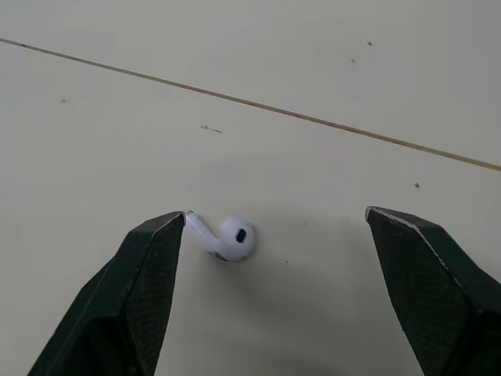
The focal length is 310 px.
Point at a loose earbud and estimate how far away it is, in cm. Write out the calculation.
Location: (227, 238)
Edges: (197, 234), (255, 243)
Size in pixels = sqrt((255 - 197)^2 + (243 - 234)^2) = 59 px
Actual size: about 2.5 cm
Distance = focal length * actual size / size in pixels = 310 * 2.5 / 59 = 13.1 cm
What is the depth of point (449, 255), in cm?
6.6
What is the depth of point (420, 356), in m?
0.07
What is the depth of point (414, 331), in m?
0.07
